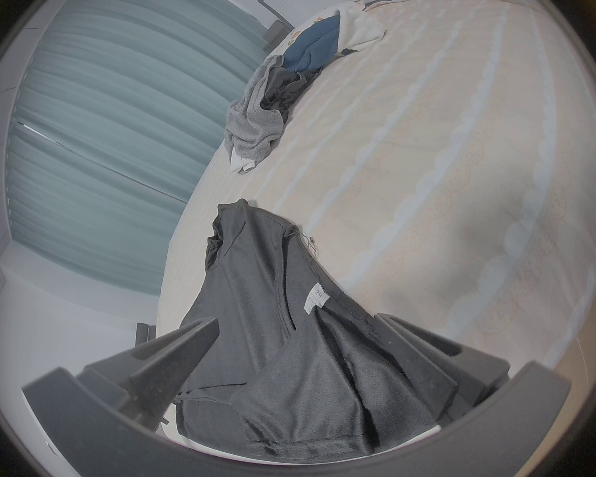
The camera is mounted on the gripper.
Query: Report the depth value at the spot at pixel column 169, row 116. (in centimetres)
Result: 93.5 centimetres
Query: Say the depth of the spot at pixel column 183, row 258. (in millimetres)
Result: 626 millimetres
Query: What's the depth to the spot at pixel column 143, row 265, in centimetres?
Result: 162.3 centimetres
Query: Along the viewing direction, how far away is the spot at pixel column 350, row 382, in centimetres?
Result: 9.8 centimetres
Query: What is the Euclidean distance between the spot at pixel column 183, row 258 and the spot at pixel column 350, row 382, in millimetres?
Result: 741 millimetres
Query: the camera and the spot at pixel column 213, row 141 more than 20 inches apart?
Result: Yes
